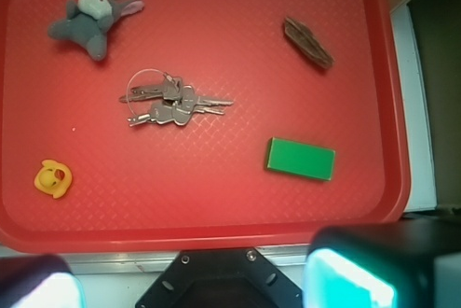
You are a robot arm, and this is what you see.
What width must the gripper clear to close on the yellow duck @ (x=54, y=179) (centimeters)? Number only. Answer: 3.0
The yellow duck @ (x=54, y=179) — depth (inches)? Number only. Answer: 11.0
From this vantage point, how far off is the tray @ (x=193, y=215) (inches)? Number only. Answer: 11.6
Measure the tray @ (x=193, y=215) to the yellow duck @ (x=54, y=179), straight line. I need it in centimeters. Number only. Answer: 13.3
